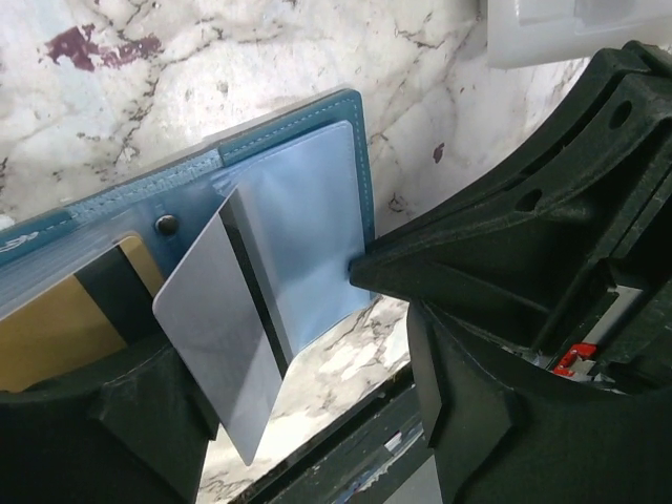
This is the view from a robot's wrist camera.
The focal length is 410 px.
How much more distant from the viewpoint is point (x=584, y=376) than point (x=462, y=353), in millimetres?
Depth difference is 57 mm.
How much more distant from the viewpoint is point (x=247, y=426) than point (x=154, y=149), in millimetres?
Depth difference is 26 mm.
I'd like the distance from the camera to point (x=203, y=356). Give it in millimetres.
Estimated at 113 mm.
